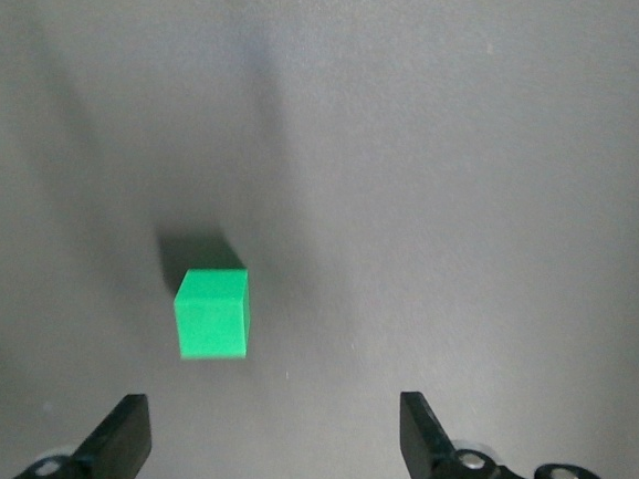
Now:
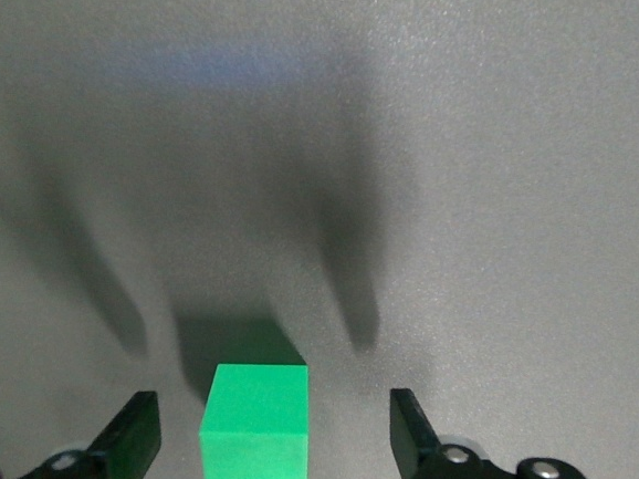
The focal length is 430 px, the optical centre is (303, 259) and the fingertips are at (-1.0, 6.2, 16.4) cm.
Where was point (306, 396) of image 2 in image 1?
[246, 285]
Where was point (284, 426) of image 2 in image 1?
[229, 296]
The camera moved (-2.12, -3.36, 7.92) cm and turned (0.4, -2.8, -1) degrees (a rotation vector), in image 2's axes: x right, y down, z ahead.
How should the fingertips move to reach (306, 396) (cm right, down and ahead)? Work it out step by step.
In image 1: (246, 285)
Lens distortion: small
Without the rotation = (246, 285) rotated by (-0.4, 2.8, 1) degrees = (267, 287)
Parallax in y = 287 - 396 = -109 px
Pixels from centre = 287 - 259 = 28 px
Depth = (focal length · move down - pixels from centre · move ahead) / parallax = (430 · (-3.36) - 28 · 7.92) / (-109) = (-1444.8 - 221.76) / (-109) = -1666.56 / (-109) = 15.3 cm
Right of the camera = (x - centre x) · depth / focal length = (306 - 303) · 15.3 / 430 = 0.1 cm
Down from the camera = (y - centre y) · depth / focal length = (396 - 259) · 15.3 / 430 = 4.9 cm
Offset = (right, down, depth) - fingertips = (0.1, 4.9, 15.3) - (-1.0, 6.2, 16.4) = (1.1, -1.3, -1.1) cm
Between the fingers? maybe
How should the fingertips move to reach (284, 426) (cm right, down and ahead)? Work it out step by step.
In image 1: (229, 296)
Lens distortion: small
Without the rotation = (229, 296) rotated by (-0.4, 2.8, 1) degrees = (250, 298)
Parallax in y = 298 - 426 = -128 px
Pixels from centre = 298 - 259 = 39 px
Depth = (focal length · move down - pixels from centre · move ahead) / parallax = (430 · (-3.36) - 39 · 7.92) / (-128) = (-1444.8 - 308.88) / (-128) = -1753.68 / (-128) = 13.7 cm
Right of the camera = (x - centre x) · depth / focal length = (284 - 303) · 13.7 / 430 = -0.6 cm
Down from the camera = (y - centre y) · depth / focal length = (426 - 259) · 13.7 / 430 = 5.3 cm
Offset = (right, down, depth) - fingertips = (-0.6, 5.3, 13.7) - (-1.0, 6.2, 16.4) = (0.4, -0.9, -2.7) cm
Between the fingers? maybe
